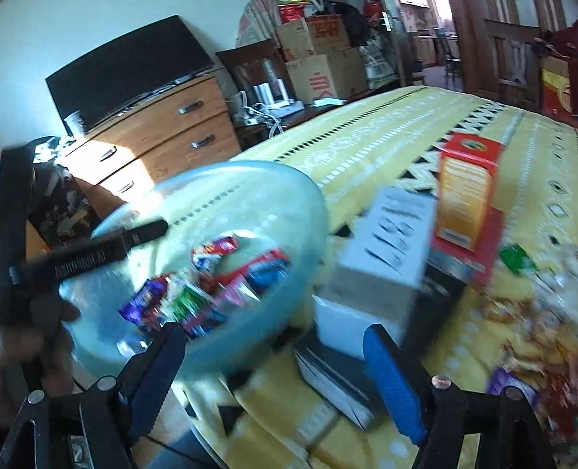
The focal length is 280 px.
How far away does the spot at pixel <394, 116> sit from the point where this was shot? Somewhere near 79.4 cm.
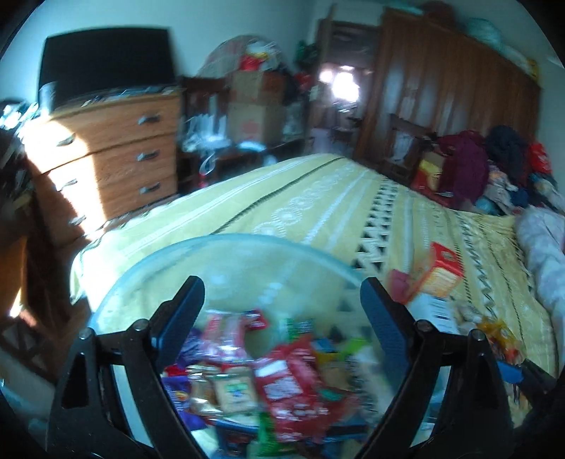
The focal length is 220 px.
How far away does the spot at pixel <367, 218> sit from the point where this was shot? Somewhere near 70.0 cm.
